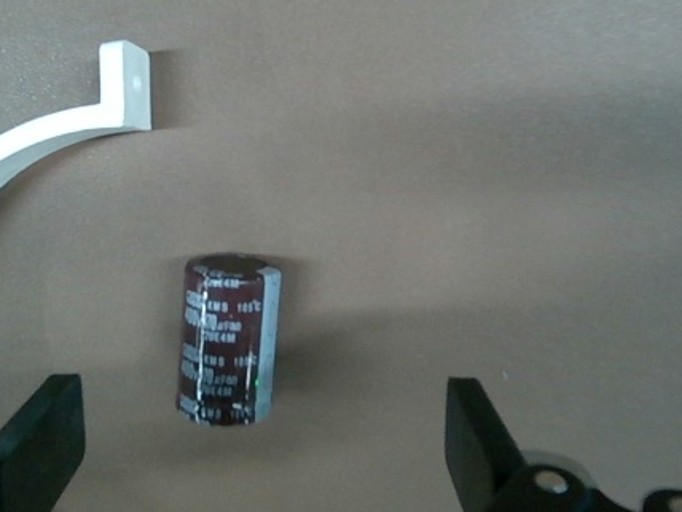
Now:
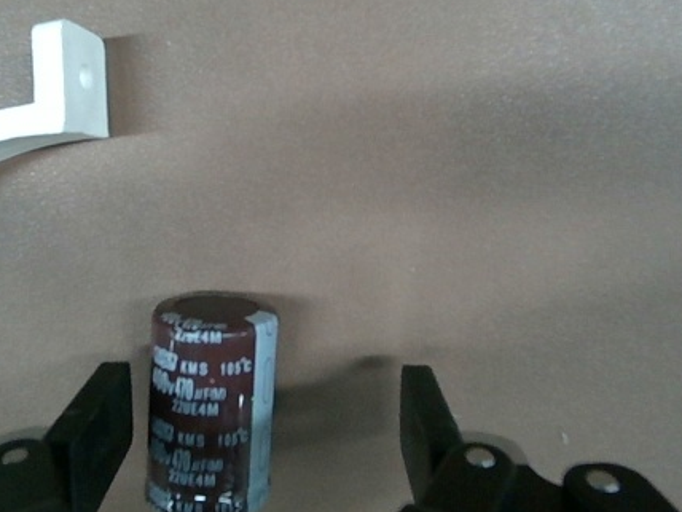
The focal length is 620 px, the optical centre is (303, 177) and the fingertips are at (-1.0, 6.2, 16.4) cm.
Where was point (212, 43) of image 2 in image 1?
[234, 58]
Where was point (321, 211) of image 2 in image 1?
[318, 193]
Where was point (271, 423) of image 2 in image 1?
[275, 352]
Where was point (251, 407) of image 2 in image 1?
[259, 338]
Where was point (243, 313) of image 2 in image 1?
[255, 267]
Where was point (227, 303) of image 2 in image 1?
[242, 261]
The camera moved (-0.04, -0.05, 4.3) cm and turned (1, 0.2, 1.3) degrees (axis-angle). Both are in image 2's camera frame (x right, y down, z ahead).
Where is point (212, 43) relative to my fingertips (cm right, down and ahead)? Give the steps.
Match in image 1: (234, 58)
Lens distortion: small
Without the rotation = (234, 58) rotated by (-1, -0.2, -1.3) degrees = (229, 71)
Disparity in y = 71 - 43 = 28 px
Pixels from centre = 71 - 177 = -106 px
Depth = (focal length * move down - pixels from centre * move ahead) / disparity = (620 * (-0.05) - (-106) * 4.3) / 28 = (-31 - (-455.8)) / 28 = 424.8 / 28 = 15.2 cm
Right of the camera = (x - centre x) * depth / focal length = (212 - 303) * 15.2 / 620 = -2.2 cm
Down from the camera = (y - centre y) * depth / focal length = (43 - 177) * 15.2 / 620 = -3.3 cm
From the fingertips = (right, down, depth) - fingertips = (-2.2, -3.3, 15.2) - (-1.0, 6.2, 16.4) = (-1.2, -9.5, -1.2) cm
Between the fingers? no
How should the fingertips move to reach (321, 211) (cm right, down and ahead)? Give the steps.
Match in image 1: (318, 193)
Lens distortion: small
Without the rotation = (318, 193) rotated by (-1, -0.2, -1.3) degrees = (316, 204)
Disparity in y = 204 - 211 = -7 px, too small to triangulate
Depth ~ 15.9 cm
Right of the camera = (x - centre x) * depth / focal length = (321 - 303) * 15.9 / 620 = 0.5 cm
Down from the camera = (y - centre y) * depth / focal length = (211 - 177) * 15.9 / 620 = 0.9 cm
From the fingertips = (right, down, depth) - fingertips = (0.5, 0.9, 15.9) - (-1.0, 6.2, 16.4) = (1.5, -5.3, -0.5) cm
Between the fingers? no
